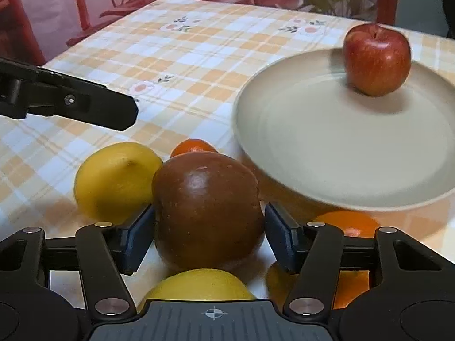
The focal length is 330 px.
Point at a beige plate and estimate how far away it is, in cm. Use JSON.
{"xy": [354, 151], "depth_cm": 22.8}
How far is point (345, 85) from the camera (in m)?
0.29
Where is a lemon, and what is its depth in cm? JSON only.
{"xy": [117, 179], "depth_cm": 18.4}
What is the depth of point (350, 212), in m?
0.16
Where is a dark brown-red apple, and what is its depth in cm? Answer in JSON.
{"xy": [208, 212], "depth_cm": 12.4}
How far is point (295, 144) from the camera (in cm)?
24.4
